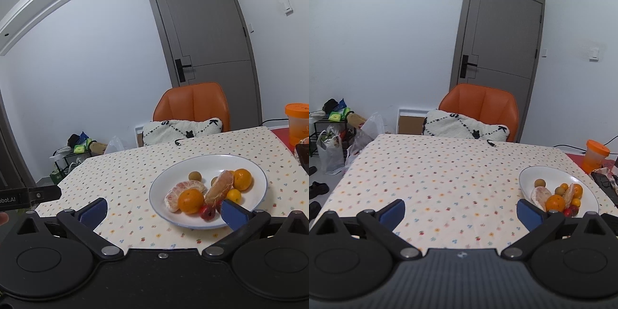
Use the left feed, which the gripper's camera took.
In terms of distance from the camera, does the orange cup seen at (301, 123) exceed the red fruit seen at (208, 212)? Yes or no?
Yes

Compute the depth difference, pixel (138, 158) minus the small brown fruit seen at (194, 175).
226mm farther.

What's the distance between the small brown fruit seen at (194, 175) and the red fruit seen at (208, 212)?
I get 110mm.

